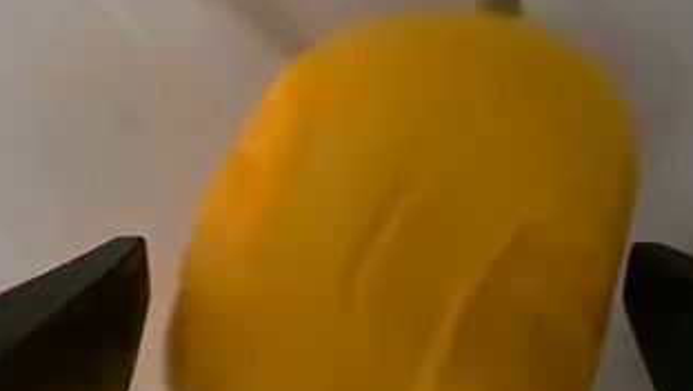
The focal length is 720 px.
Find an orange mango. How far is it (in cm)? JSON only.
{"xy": [400, 267], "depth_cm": 8.4}
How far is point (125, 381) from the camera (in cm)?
9.6
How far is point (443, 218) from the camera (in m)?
0.085
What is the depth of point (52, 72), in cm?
12.2
